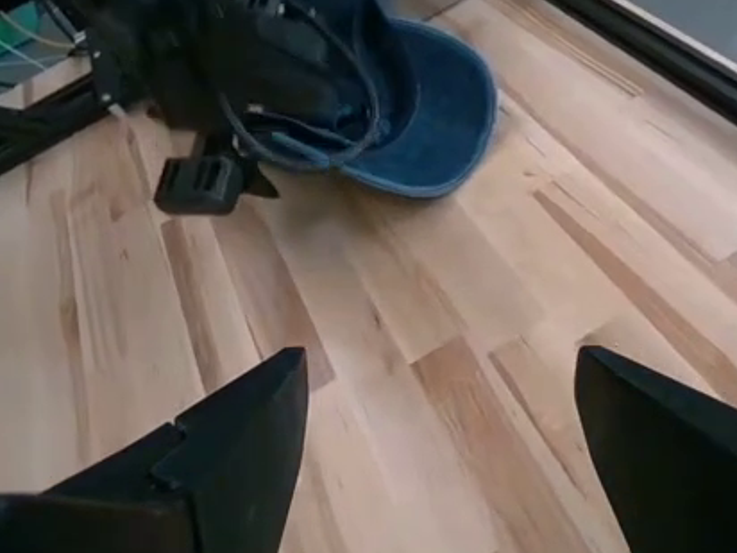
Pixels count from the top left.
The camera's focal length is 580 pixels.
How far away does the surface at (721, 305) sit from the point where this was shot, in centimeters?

32.0cm, roughly.

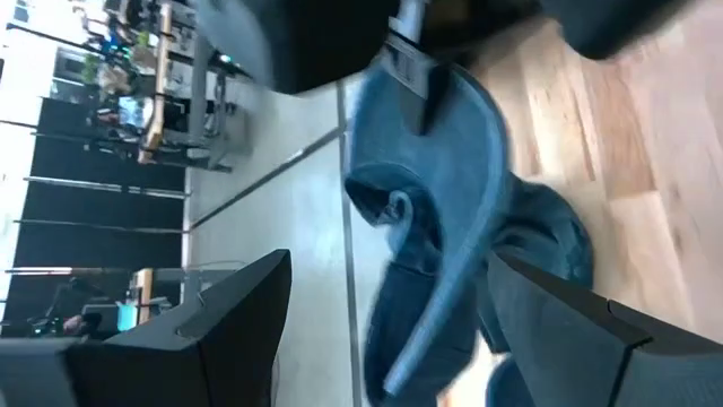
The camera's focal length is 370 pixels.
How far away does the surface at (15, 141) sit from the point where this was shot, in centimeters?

327.3cm, roughly.

